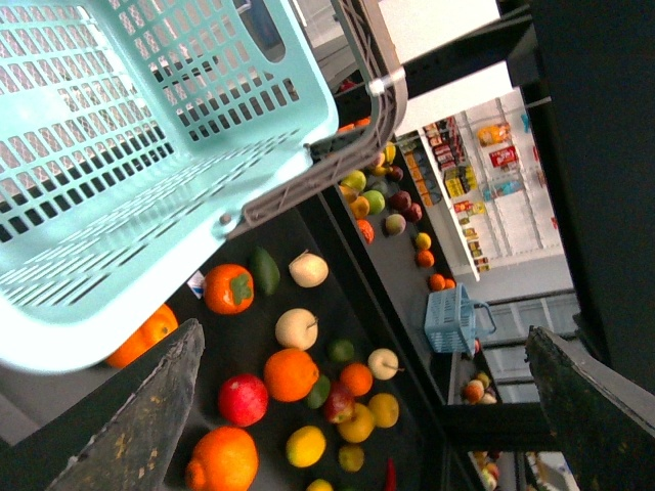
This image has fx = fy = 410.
Query: I want to know how far the point at (175, 122) is from the camera. No need to be exact. Reply in plain English.
Result: Around 47 centimeters.
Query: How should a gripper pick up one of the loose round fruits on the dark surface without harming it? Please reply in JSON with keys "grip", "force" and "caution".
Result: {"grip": "close the jaws around the widest part of the fruit", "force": "gentle, just enough to stop it slipping", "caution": "avoid squeezing hard, and watch that it does not roll into its neighbours"}
Query: Which one is more distant from the lens: the point at (391, 104) or the point at (346, 361)? Reply in plain English.
Result: The point at (346, 361) is deeper.
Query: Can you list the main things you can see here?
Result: Plastic baskets, assorted fruit, packaged goods, shelving, gripper jaws
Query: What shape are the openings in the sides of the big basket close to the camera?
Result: Small rectangular slots
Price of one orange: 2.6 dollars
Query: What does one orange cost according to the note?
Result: 2.6 dollars
Query: Camera-wise, the point at (392, 355) or the point at (288, 150), which is closer? Reply in plain English.
Result: The point at (288, 150) is nearer.
Query: Does the turquoise basket near (133, 154) or the point at (270, 338) sit farther from the camera? Reply in plain English.
Result: The point at (270, 338) is further.
